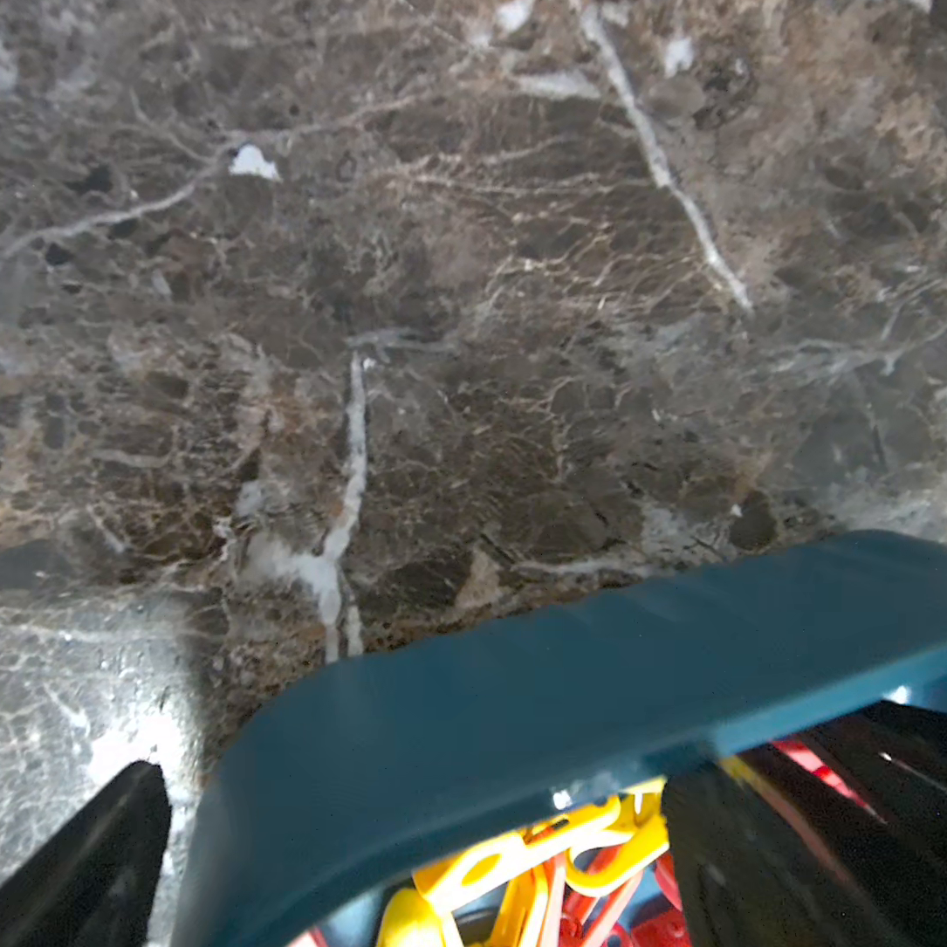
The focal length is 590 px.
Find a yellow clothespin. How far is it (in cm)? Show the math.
Pixel: (455, 881)
Edges: (422, 895), (620, 814)
Size in the image = sqrt((620 - 422)**2 + (895 - 814)**2) = 214 px
Actual size ~ 5.5 cm
Depth = focal length * actual size / size in the image = 590 * 5.5 / 214 = 15.2 cm
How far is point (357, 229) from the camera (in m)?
0.123
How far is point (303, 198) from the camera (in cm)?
11.9
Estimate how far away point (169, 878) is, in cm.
13.8
